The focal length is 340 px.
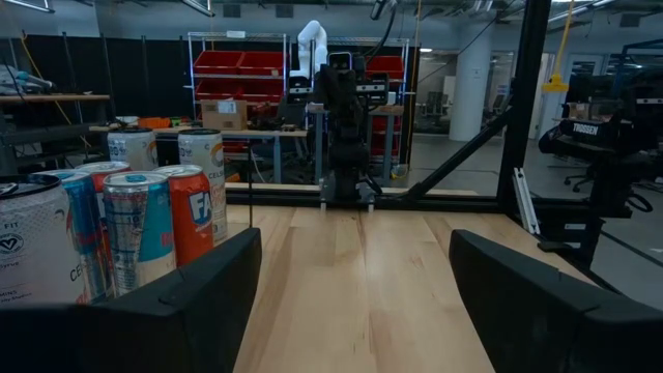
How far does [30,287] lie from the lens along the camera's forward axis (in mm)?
184

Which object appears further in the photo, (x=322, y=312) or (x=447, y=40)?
(x=447, y=40)

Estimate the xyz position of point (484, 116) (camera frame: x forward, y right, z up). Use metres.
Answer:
(5.067, 2.283, 1.111)

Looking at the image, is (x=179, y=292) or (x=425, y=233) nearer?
(x=179, y=292)

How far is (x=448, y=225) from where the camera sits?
694 mm

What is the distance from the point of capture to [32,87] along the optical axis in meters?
3.53

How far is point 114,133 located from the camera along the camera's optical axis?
1.431 ft

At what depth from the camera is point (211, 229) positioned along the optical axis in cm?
40.2

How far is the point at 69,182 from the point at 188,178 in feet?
0.34

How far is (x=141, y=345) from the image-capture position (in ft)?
0.15

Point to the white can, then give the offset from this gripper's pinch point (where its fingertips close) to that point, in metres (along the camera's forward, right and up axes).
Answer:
(31, 254), offset (0.072, -0.175, -0.016)

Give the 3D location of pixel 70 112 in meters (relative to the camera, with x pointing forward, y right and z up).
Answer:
(3.850, -3.050, 0.898)

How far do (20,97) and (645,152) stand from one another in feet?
14.62

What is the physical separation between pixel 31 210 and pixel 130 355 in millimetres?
192

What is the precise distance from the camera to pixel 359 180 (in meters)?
0.79

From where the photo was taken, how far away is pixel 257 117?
3195mm

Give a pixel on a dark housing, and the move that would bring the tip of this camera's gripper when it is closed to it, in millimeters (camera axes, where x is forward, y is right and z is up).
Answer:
(596,130), offset (565, 523, 141)

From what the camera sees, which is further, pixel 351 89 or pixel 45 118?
pixel 45 118

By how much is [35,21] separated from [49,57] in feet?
3.03
